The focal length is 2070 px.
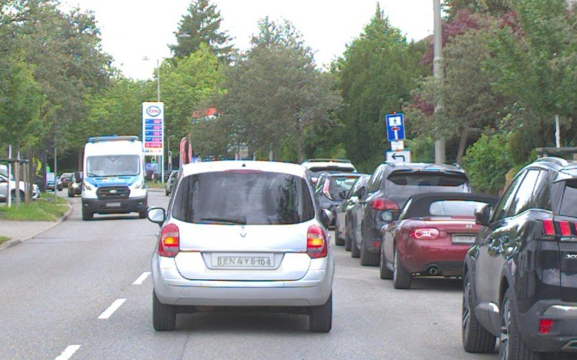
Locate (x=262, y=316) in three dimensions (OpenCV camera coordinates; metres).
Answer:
(-0.23, 1.22, 18.70)

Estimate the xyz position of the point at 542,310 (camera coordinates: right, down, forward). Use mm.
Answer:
(1715, 880, 14010)

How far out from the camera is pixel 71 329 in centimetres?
1970

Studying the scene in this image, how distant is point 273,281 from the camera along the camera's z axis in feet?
58.8

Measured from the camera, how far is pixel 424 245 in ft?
85.1

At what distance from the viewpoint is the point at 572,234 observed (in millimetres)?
14072

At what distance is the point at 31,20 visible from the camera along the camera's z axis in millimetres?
42712

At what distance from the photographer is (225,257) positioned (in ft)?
59.2

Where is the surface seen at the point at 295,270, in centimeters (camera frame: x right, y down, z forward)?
(6, 78, 1800)

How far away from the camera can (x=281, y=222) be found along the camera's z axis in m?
18.1

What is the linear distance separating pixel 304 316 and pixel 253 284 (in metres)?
1.05

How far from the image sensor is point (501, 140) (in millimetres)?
64066

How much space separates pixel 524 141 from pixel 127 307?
42.3m

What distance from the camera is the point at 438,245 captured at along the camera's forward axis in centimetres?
2569
